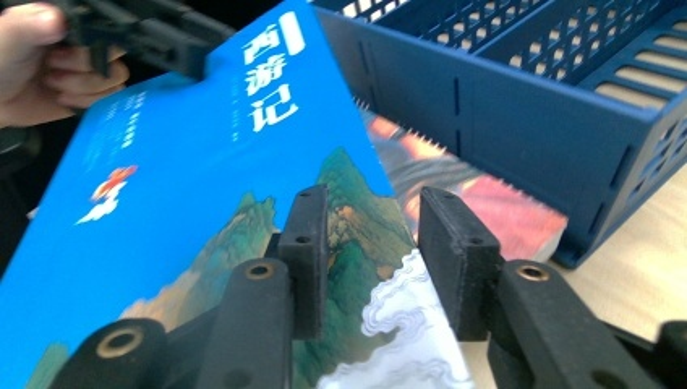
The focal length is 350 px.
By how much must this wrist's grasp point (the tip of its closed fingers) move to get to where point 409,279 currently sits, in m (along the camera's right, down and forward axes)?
(0.008, 0.015, -0.024)

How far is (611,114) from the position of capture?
0.126 metres

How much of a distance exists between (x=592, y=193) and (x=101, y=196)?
0.240m

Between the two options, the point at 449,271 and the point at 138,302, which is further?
the point at 138,302

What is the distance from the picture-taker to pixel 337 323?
0.095m

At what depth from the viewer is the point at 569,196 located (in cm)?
16.5

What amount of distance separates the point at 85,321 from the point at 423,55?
201mm

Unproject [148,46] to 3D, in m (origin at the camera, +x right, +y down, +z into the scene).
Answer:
(-0.117, -0.089, 0.210)

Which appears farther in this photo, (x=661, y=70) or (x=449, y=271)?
(x=661, y=70)

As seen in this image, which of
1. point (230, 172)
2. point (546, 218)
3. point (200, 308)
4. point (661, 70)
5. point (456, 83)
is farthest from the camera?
point (661, 70)

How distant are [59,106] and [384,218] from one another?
0.293m

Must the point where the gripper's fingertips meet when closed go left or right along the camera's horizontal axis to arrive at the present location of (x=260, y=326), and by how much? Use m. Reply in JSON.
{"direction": "left", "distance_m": 0.021}

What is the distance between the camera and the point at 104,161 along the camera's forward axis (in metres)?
0.205

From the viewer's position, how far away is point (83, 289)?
151 mm

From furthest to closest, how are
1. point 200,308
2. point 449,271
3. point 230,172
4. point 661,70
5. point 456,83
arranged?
point 661,70 → point 456,83 → point 230,172 → point 200,308 → point 449,271

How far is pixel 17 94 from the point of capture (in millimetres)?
249

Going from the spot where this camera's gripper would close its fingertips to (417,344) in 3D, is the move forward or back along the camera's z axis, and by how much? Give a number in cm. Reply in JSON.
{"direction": "back", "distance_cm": 2.8}

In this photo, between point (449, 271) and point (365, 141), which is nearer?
point (449, 271)

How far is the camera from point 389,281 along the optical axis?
9.6 centimetres

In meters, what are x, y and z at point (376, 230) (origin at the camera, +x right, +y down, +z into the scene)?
(0.011, 0.012, 0.113)

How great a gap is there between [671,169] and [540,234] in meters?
0.131

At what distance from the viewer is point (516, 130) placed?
168 millimetres

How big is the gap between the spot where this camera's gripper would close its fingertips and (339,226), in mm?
14

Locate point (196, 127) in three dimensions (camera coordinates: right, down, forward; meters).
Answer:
(-0.080, -0.036, 0.192)

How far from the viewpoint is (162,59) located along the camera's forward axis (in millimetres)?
211

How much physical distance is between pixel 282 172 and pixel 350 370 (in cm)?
8.2
